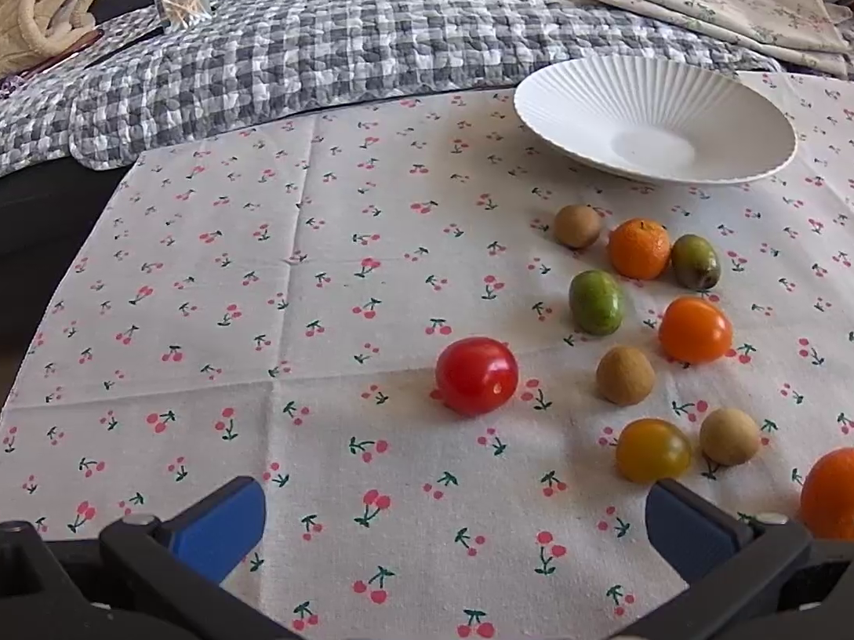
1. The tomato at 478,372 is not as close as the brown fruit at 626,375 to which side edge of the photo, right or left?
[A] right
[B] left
A
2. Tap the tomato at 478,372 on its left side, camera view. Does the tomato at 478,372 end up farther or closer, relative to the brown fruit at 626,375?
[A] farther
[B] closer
B
